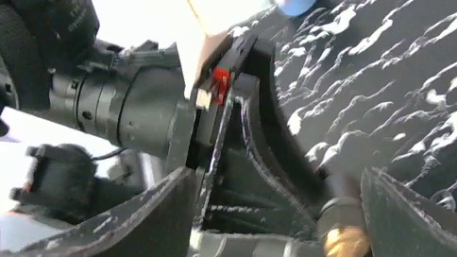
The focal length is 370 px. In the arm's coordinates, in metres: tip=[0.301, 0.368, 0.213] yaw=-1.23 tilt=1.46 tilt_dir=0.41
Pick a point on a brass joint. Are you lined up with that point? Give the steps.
Brass joint: pixel (346, 248)
Going straight down, the gripper lands at: (348, 223)
Offset right in the picture ≈ -0.003 m
Offset up in the picture ≈ -0.013 m
Picture right, in the arm's axes = (cos(yaw), sin(yaw)) = (cos(-1.23), sin(-1.23)) = (0.334, -0.942)
Picture up, in the arm's axes = (-sin(yaw), cos(yaw)) = (0.942, 0.334)
Move = offset right × picture right + offset up × picture up = -0.003 × (0.334, -0.942) + (-0.013) × (0.942, 0.334) = (-0.013, -0.002) m
Target = tip + move = (0.301, 0.368) + (-0.013, -0.002) = (0.288, 0.366) m
Length of the move = √((-0.013)² + (-0.002)²) = 0.013 m
Lined up (within 0.02 m)? 0.013 < 0.02, so yes
